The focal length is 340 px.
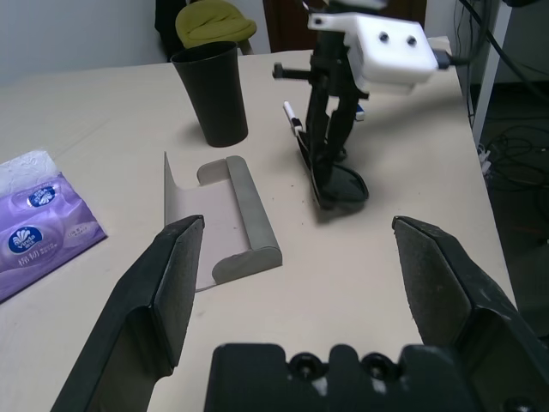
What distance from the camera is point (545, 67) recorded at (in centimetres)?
173.9

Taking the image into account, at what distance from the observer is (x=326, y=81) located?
0.269 meters

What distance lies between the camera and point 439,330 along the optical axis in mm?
89

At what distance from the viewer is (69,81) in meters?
0.878

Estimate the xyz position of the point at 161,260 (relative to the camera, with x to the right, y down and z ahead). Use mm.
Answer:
(-31, 14, 92)

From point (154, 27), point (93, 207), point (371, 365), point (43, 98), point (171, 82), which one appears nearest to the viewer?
point (371, 365)

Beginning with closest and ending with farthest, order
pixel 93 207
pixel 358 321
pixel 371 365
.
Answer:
pixel 371 365 → pixel 358 321 → pixel 93 207

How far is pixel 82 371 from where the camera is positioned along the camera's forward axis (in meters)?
0.064

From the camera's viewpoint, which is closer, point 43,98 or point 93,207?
point 93,207

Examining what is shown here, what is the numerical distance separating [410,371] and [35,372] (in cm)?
27.3

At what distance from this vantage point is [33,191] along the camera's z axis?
0.985ft

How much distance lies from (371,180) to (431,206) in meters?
0.065

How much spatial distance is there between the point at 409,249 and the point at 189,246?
2.86 inches

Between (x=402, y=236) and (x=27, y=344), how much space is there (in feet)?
0.934

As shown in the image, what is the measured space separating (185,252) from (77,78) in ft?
3.262

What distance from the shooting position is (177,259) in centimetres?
9.8

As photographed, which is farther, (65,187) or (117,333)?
(65,187)

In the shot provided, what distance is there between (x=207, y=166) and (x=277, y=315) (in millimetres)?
190

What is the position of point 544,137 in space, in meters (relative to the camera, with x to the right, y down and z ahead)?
(1.223, -0.317, 1.516)

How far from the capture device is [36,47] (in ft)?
4.613

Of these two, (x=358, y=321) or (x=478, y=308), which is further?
(x=358, y=321)

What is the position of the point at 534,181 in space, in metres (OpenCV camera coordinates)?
(1.025, -0.103, 1.316)

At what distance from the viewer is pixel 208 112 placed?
1.345 feet
